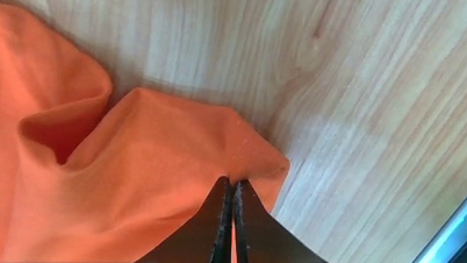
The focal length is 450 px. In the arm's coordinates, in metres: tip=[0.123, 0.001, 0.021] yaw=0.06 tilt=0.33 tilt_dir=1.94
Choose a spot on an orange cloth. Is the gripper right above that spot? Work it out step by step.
Orange cloth: at (4, 163)
Where the gripper would land: (238, 173)
Offset right in the image ≈ -0.081 m
Offset up in the image ≈ 0.005 m
Image right, in the arm's axes = (cos(yaw), sin(yaw)) = (cos(0.06), sin(0.06)) = (0.998, 0.060)
Image up, in the arm's axes = (-sin(yaw), cos(yaw)) = (-0.060, 0.998)
Move = offset right · image right + offset up · image up = -0.081 · (0.998, 0.060) + 0.005 · (-0.060, 0.998) = (-0.081, 0.000) m
Goal = tip + move = (0.123, 0.001) + (-0.081, 0.000) = (0.042, 0.001) m
Length of the move = √((-0.081)² + 0.000²) = 0.081 m
Lined up (within 0.02 m)? 0.081 ≥ 0.02, so no
